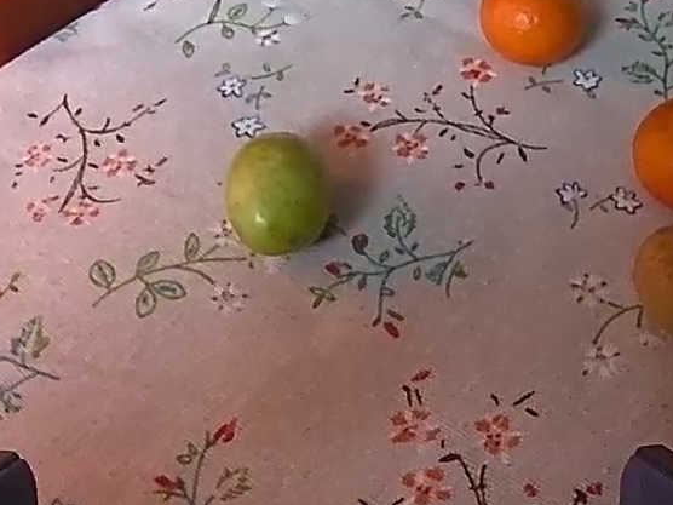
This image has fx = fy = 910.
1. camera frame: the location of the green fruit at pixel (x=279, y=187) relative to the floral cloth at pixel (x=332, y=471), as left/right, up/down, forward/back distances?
Left by 0.5 in; up by 2.6 in; forward by 1.0 in
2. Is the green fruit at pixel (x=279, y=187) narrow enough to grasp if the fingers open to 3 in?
Yes
